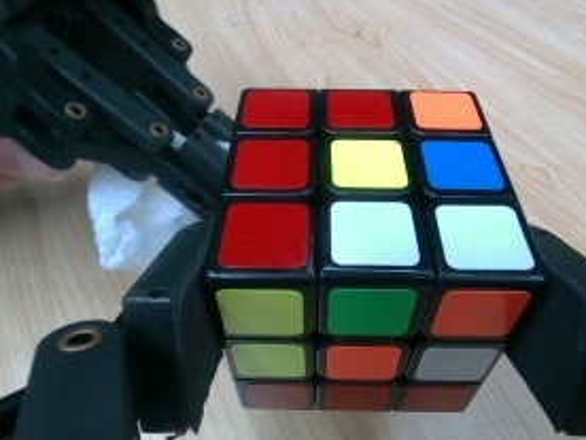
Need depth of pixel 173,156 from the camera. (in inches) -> Looks like 5.5 inches.
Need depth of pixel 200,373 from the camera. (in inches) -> Looks like 2.8 inches.
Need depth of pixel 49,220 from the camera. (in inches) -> Looks like 9.1 inches.
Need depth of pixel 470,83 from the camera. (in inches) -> Looks like 11.4 inches.
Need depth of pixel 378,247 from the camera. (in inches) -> Looks like 2.7 inches.
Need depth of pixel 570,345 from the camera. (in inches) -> Looks like 2.4 inches.
